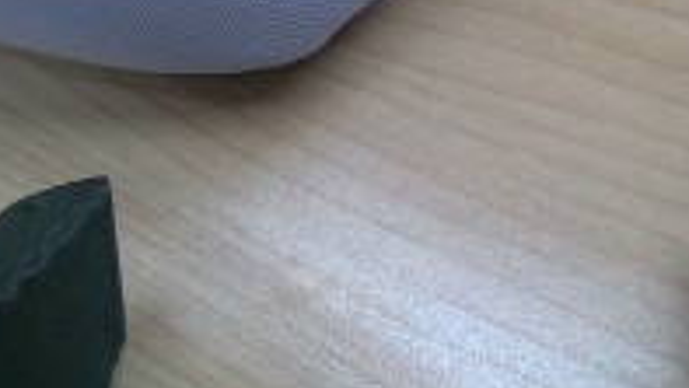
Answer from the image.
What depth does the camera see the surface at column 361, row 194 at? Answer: The camera is 11.0cm from the surface at column 361, row 194.
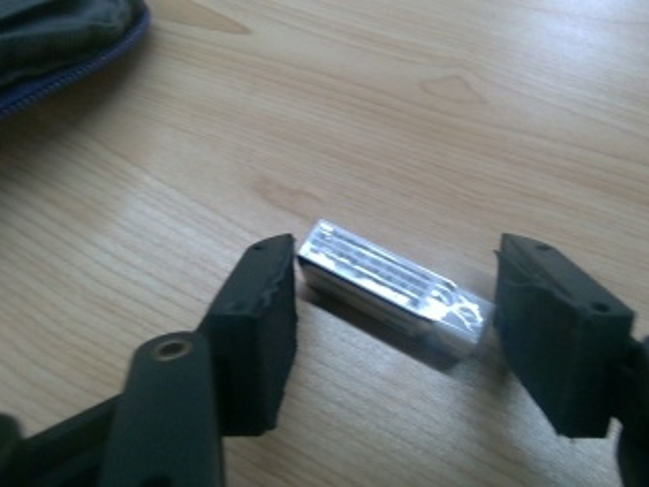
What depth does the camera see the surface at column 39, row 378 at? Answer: The camera is 10.8cm from the surface at column 39, row 378.
